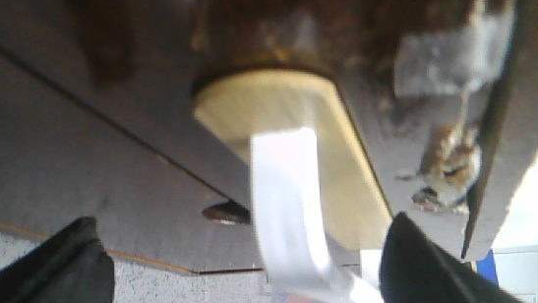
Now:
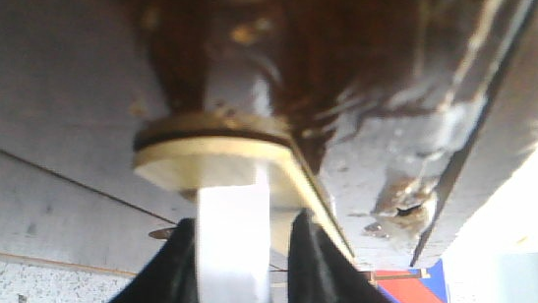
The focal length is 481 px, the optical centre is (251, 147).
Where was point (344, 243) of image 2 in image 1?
hidden
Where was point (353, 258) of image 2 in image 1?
hidden
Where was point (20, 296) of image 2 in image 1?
hidden
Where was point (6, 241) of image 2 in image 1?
hidden
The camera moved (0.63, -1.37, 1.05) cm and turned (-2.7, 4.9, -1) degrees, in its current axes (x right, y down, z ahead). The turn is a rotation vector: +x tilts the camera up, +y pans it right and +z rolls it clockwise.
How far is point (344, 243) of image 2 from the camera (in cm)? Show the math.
In image 1: hidden, so can't triangulate
Estimated depth ≈ 19.6 cm
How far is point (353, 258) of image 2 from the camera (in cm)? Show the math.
In image 1: hidden, so can't triangulate
Estimated depth ≈ 25.7 cm
